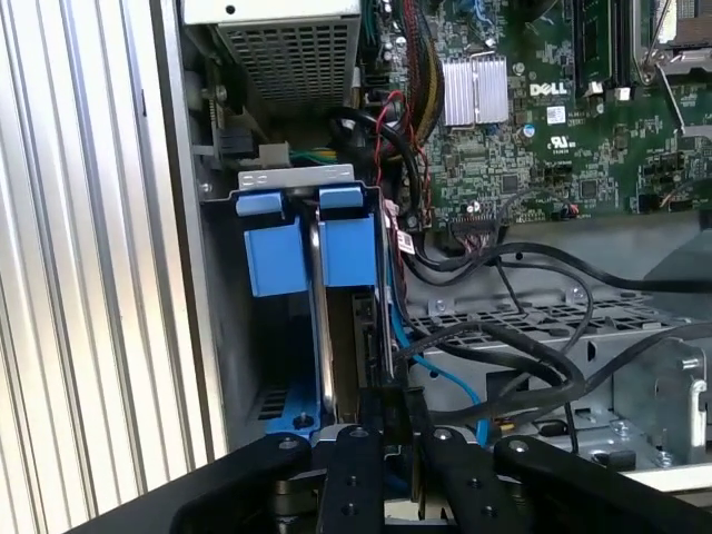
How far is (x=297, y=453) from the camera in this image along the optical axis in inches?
3.95

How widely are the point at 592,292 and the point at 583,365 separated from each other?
0.101 m

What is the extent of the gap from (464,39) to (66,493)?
0.434 metres

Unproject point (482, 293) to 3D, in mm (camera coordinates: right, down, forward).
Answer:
(94, 15, 326)

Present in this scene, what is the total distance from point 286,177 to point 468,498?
0.126 metres

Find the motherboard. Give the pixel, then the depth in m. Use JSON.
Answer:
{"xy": [534, 122], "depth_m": 0.307}

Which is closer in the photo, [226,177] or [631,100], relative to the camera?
[226,177]

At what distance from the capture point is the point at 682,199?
1.040 feet

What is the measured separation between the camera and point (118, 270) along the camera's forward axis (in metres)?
0.315

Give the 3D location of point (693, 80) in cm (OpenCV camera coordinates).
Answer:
(24.1, -13.7, 31.1)

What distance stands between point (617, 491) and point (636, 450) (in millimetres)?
162

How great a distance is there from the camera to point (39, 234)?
30.7 centimetres

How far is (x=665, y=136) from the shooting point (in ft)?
1.033

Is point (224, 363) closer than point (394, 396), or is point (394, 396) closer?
point (394, 396)

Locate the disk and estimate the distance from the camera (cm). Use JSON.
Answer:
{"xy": [346, 250], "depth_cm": 17.2}

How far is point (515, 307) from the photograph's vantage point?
324 millimetres

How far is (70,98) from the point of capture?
0.990ft

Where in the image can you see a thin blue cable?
[445, 372]

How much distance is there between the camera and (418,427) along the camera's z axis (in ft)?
0.392

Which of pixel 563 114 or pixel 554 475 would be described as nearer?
pixel 554 475
